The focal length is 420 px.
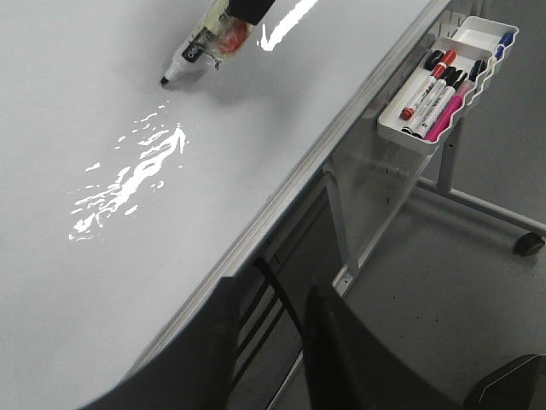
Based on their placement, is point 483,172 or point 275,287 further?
point 483,172

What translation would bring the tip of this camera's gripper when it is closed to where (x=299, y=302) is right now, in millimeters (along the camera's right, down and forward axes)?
(39, 140, 517)

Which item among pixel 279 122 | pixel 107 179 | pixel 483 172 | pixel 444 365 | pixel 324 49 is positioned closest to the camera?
pixel 107 179

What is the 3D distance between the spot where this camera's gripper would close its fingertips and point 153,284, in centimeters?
21.4

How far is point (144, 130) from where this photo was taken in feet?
1.019

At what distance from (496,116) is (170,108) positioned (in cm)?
139.6

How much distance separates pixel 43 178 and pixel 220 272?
0.462 ft

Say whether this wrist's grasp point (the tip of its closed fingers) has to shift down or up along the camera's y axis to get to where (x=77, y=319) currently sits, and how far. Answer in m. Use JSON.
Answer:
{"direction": "down", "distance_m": 0.054}

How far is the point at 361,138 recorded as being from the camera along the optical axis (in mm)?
540

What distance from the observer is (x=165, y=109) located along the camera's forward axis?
319 mm

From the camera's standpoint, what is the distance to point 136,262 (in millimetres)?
303

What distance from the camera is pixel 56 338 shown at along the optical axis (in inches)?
10.88

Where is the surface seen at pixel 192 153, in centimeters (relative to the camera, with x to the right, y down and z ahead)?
(-6.3, -2.7, 32.8)

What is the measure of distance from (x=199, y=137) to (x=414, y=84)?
1.282 feet

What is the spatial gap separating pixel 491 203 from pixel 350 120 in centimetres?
96.8

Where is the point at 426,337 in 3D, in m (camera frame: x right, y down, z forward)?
(0.391, 0.382, 1.081)

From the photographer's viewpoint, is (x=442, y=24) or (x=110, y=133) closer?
(x=110, y=133)

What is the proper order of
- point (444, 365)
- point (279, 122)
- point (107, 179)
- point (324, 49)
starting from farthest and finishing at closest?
1. point (444, 365)
2. point (324, 49)
3. point (279, 122)
4. point (107, 179)

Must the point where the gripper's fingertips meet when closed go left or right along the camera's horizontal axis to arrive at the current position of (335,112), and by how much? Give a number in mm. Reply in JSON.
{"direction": "right", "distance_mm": 59}

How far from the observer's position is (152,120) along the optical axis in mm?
314

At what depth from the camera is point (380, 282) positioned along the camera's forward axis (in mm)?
1191

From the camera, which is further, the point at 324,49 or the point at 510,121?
the point at 510,121

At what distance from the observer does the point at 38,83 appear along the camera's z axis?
27.8 cm

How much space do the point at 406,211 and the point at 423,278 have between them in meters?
0.220

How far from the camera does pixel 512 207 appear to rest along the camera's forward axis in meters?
1.231

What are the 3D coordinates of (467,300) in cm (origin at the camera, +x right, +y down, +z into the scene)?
(50.9, 29.5, 111.5)

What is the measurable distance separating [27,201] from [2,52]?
0.095 m
